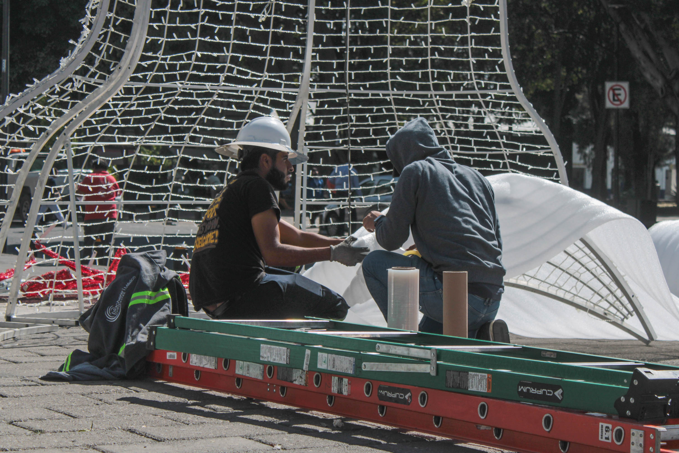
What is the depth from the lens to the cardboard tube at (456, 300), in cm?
765.2
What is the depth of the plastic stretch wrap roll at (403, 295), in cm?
785.5
